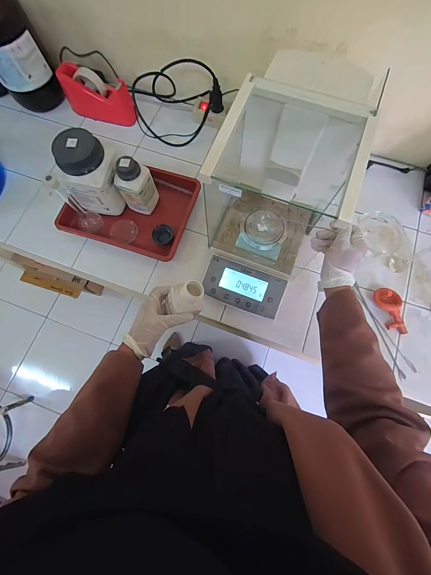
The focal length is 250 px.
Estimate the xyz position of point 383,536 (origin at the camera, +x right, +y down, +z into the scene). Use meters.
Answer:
(0.113, 0.167, 0.166)

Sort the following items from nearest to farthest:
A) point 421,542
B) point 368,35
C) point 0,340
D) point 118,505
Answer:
point 421,542 < point 118,505 < point 368,35 < point 0,340

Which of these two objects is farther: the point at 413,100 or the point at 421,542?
the point at 413,100

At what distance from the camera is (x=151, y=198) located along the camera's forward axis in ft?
2.10

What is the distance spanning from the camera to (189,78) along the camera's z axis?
0.73 meters

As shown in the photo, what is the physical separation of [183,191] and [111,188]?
18.4cm

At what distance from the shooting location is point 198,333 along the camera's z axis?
135.7 cm

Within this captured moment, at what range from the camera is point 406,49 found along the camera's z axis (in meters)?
0.54

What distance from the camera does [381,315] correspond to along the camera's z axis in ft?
1.91

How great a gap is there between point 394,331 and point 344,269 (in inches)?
11.20

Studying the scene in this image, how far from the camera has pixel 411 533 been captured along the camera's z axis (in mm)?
171

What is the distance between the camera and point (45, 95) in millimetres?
759

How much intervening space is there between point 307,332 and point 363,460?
37.9 centimetres

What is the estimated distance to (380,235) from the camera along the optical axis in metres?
0.63

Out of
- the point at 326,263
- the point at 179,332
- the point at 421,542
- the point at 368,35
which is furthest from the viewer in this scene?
the point at 179,332

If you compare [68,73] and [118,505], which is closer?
[118,505]

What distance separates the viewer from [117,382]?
1.215ft

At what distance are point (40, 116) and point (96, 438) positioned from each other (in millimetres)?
965

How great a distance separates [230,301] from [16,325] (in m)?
1.58

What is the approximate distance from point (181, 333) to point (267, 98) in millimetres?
1120

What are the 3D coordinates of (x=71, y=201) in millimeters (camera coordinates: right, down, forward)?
(-339, -203, 586)

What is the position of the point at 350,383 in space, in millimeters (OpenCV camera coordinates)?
(191, 136, 352)

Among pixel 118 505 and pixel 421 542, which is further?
pixel 118 505
